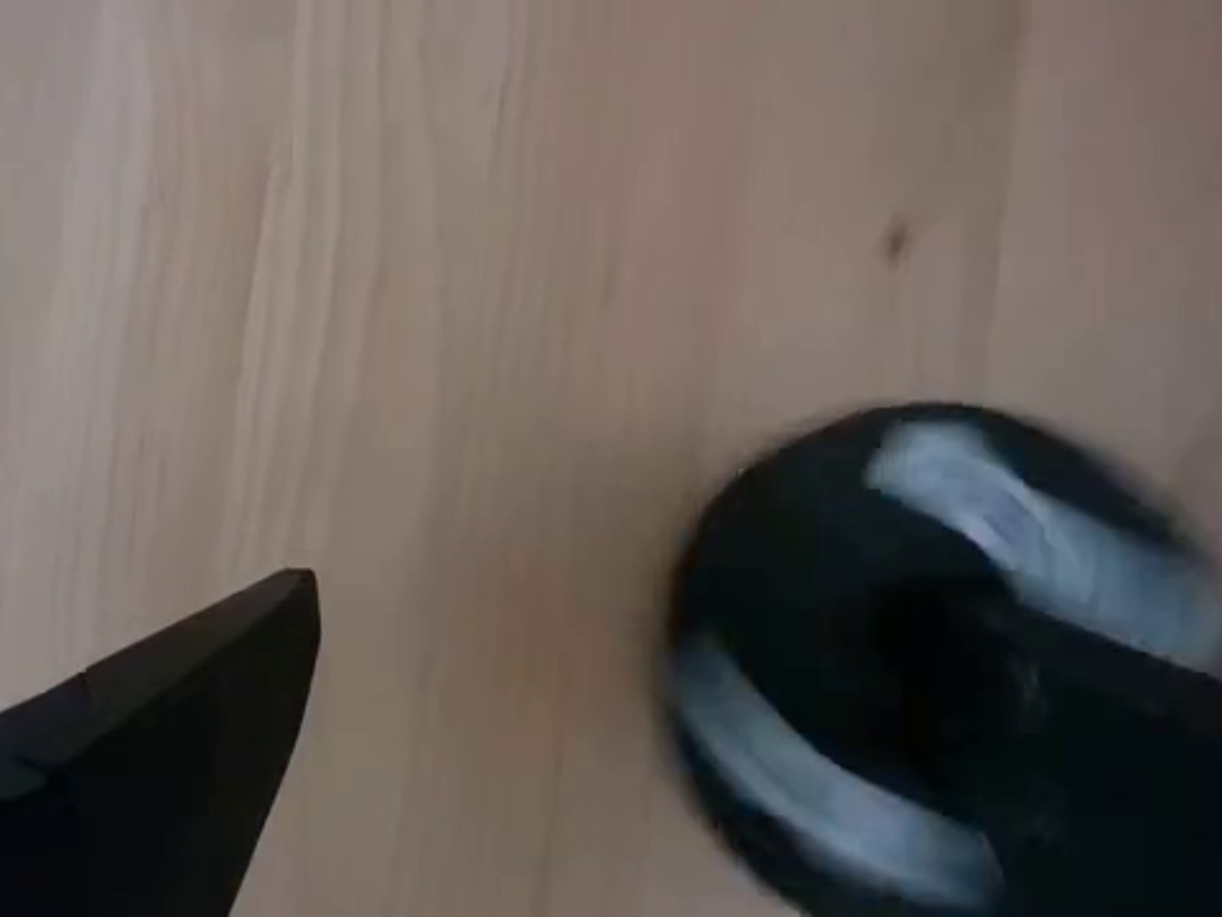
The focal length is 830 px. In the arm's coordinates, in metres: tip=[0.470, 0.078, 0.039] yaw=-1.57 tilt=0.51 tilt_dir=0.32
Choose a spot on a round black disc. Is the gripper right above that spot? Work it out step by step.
Round black disc: pixel (841, 663)
Where the gripper would land: (632, 602)
Error right in the picture: about 0.030 m
Error up in the picture: about -0.008 m
Picture right, in the arm's axes = (cos(yaw), sin(yaw)) = (cos(-1.57), sin(-1.57)) = (0.001, -1.000)
Picture up, in the arm's axes = (-sin(yaw), cos(yaw)) = (1.000, 0.001)
Move = error right * picture right + error up * picture up = 0.030 * (0.001, -1.000) + (-0.008) * (1.000, 0.001) = (-0.008, -0.030) m
Target = tip + move = (0.470, 0.078) + (-0.008, -0.030) = (0.462, 0.048) m
Length of the move = sqrt((-0.008)^2 + (-0.030)^2) = 0.031 m
Lined up (within 0.02 m)? 0.031 >= 0.02, so no
